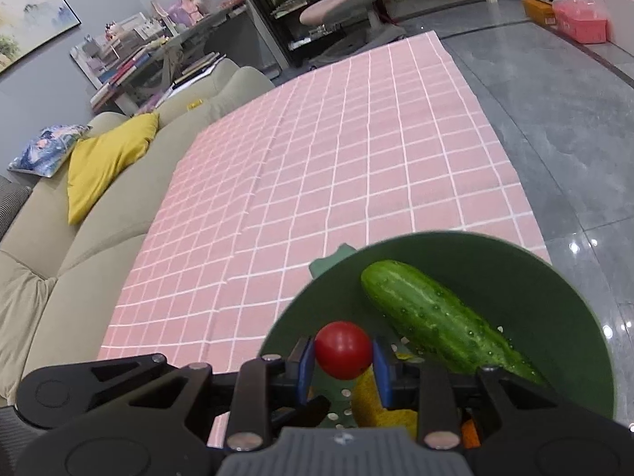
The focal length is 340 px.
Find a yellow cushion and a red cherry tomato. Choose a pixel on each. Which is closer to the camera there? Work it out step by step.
Yellow cushion: at (98, 159), depth ≈ 100.2 cm
Red cherry tomato: at (343, 348), depth ≈ 13.9 cm
Depths: 13.9 < 100.2
Closer to the camera: red cherry tomato
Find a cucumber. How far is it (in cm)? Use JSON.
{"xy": [422, 309], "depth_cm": 17.8}
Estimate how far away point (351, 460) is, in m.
0.048
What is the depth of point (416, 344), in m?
0.185
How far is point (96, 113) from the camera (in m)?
1.372
